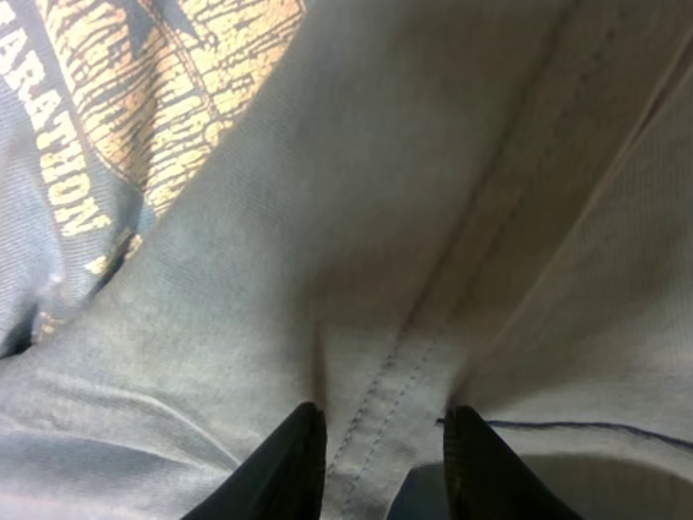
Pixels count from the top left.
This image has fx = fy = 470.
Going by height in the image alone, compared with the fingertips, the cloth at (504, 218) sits higher.
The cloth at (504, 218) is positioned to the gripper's right.
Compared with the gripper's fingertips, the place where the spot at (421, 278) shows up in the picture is higher.
